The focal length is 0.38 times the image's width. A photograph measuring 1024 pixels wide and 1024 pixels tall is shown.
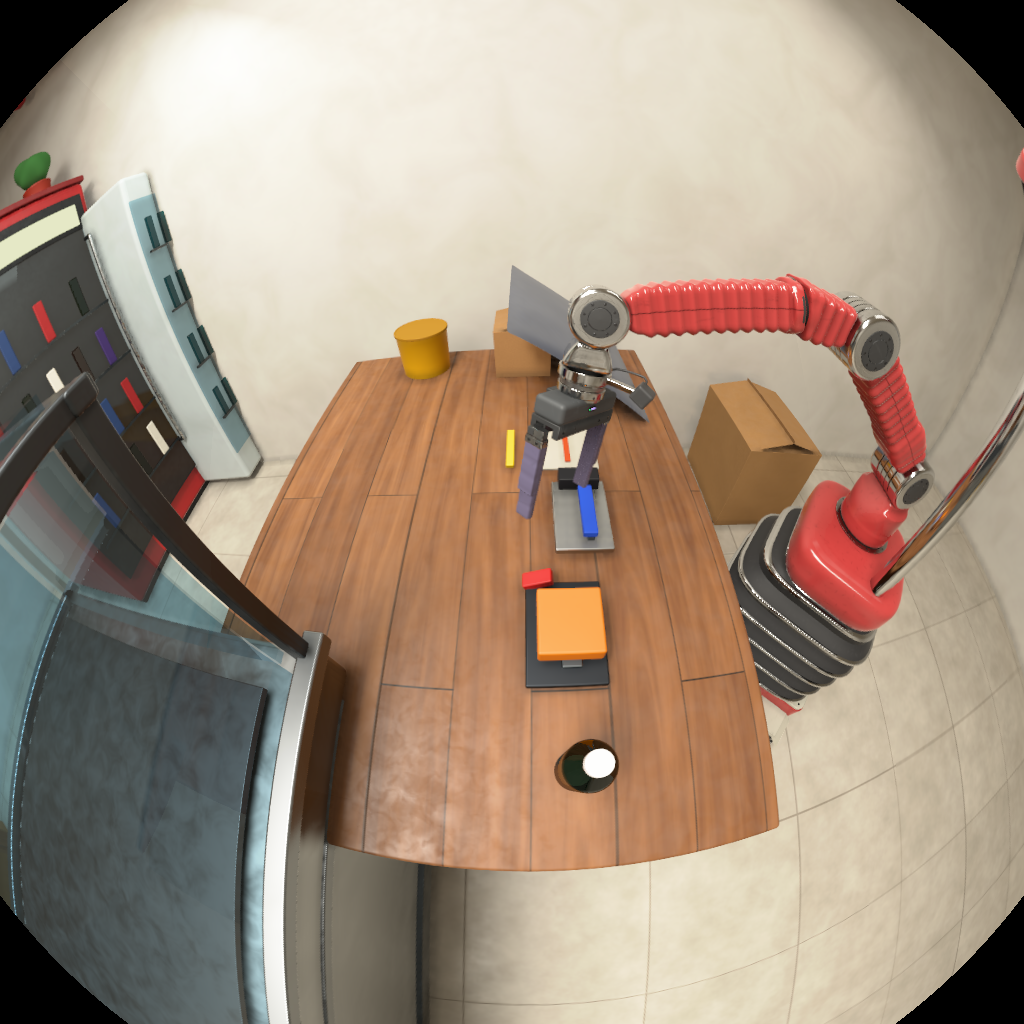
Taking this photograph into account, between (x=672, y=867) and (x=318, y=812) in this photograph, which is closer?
(x=318, y=812)

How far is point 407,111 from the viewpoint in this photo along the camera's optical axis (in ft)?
2.706

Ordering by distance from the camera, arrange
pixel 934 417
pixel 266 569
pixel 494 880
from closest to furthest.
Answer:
pixel 266 569
pixel 494 880
pixel 934 417

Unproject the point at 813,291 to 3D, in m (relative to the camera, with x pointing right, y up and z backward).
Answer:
(0.364, 0.266, -0.310)

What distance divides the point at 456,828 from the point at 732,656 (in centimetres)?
55.3

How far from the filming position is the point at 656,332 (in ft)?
1.308

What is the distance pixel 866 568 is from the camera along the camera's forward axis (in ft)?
1.900

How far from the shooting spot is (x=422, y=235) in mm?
1246

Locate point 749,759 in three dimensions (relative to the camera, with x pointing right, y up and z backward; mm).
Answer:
(397, -414, -465)

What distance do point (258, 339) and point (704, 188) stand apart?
2169 mm

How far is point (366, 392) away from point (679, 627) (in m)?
1.166

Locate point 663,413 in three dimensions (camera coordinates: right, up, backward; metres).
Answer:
(0.450, 0.293, -1.060)

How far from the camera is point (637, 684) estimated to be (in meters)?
0.581

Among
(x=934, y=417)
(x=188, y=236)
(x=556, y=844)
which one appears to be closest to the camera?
(x=556, y=844)

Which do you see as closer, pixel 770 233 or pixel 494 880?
pixel 494 880

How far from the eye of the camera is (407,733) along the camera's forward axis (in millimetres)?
542

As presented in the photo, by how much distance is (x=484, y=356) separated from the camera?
4.337 feet

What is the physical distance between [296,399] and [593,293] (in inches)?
78.31

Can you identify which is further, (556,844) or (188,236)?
(188,236)

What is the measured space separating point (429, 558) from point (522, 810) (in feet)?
1.655

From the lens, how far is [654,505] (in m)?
0.833

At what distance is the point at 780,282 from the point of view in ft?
1.083

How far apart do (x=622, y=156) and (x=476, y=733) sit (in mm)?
1800
